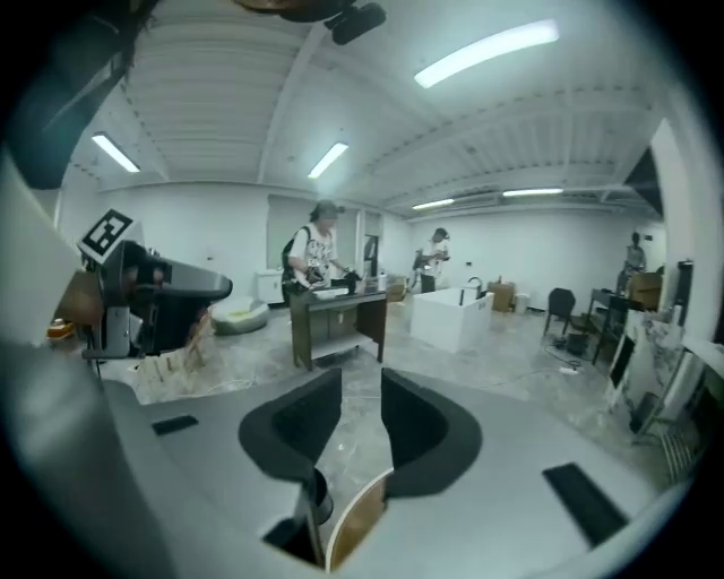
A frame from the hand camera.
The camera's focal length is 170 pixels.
How far apart are the spot at x=217, y=258 and the spot at x=473, y=304 in real space, point to point, in m? Just the number. Answer: 4.28
How far apart are the spot at x=359, y=338 and the spot at x=483, y=240 in real space, point to point, in m? Just the number. Answer: 4.02
How far apart are the spot at x=384, y=216 and the spot at x=217, y=352 in real space, point to point, in m? Just the number. Answer: 4.90
Which one is more in the foreground, the spot at x=217, y=258 or the spot at x=384, y=216? Answer: spot at x=217, y=258
The spot at x=359, y=338: more than 3.1 metres from the lens or not? Write 1 for yes and 0 for no. Answer: 0
